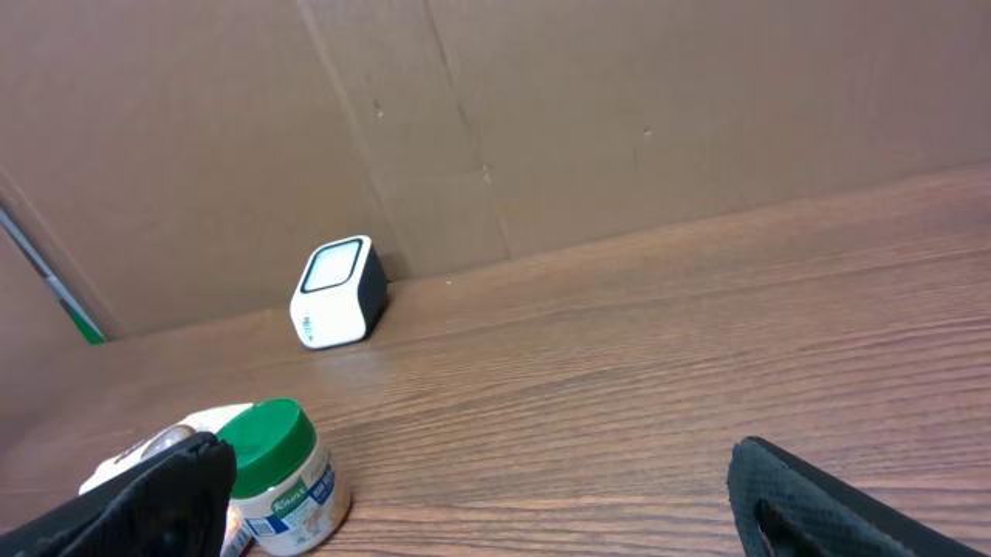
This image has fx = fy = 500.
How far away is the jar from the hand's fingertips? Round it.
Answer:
26 centimetres
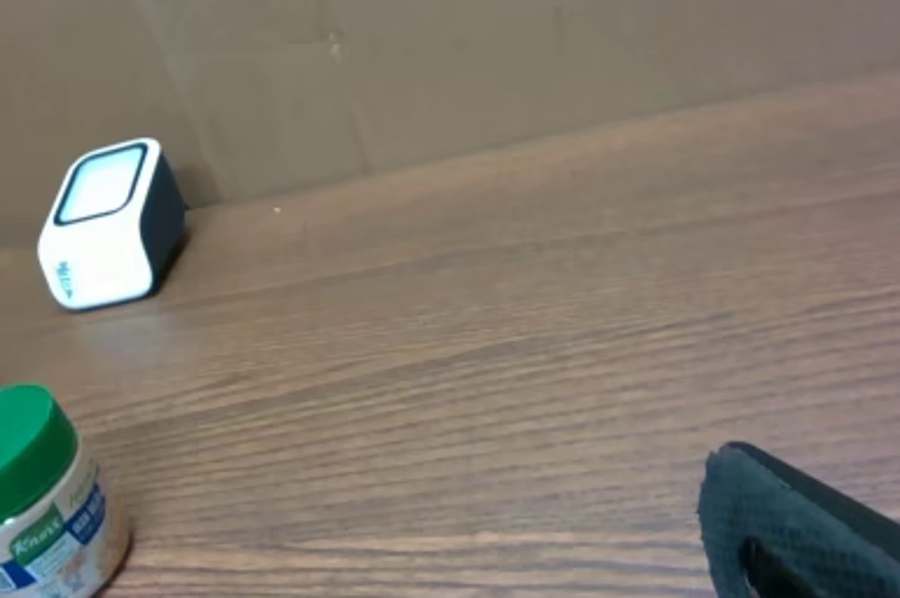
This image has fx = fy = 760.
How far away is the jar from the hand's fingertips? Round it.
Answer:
27 centimetres
